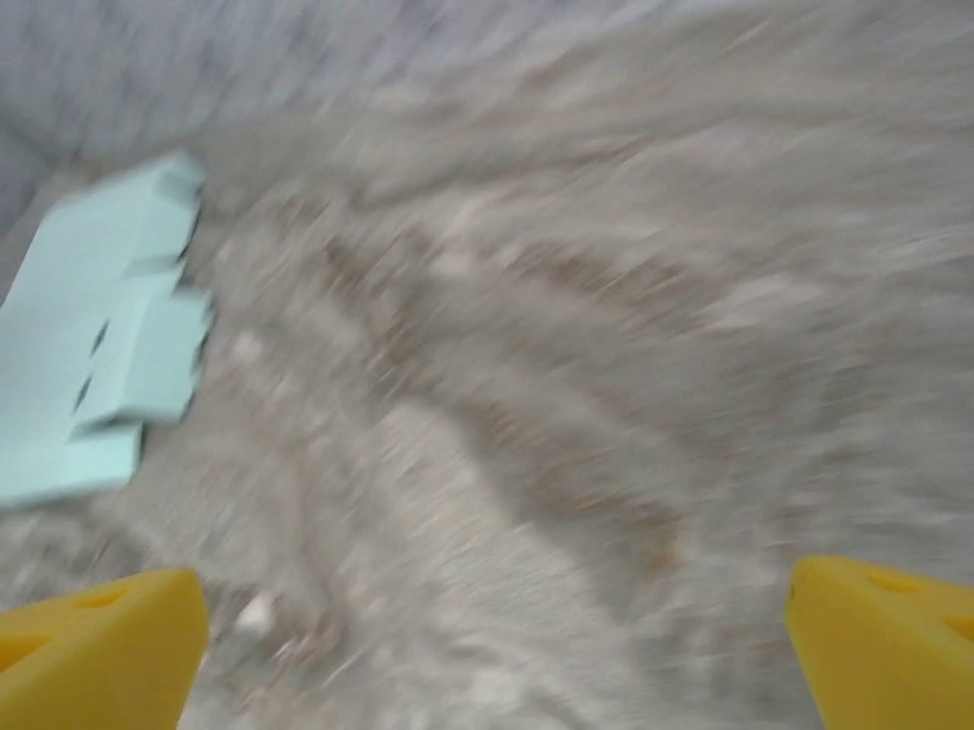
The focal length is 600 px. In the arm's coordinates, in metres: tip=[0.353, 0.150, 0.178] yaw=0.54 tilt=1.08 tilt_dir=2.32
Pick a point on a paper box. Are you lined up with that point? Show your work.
Paper box: at (99, 327)
Going straight down, the gripper lands at: (656, 687)
Error right in the image ≈ -0.353 m
Error up in the image ≈ 0.246 m
Image right, in the arm's axes = (cos(yaw), sin(yaw)) = (cos(0.54), sin(0.54)) = (0.858, 0.514)
Image up, in the arm's axes = (-sin(yaw), cos(yaw)) = (-0.514, 0.858)
Move = error right × image right + error up × image up = -0.353 × (0.858, 0.514) + 0.246 × (-0.514, 0.858) = (-0.429, 0.030) m
New position = tip + move = (0.353, 0.150) + (-0.429, 0.030) = (-0.076, 0.180) m
Distance to move = √((-0.429)² + 0.030²) = 0.430 m
Lined up (within 0.02 m)? 0.430 ≥ 0.02, so no
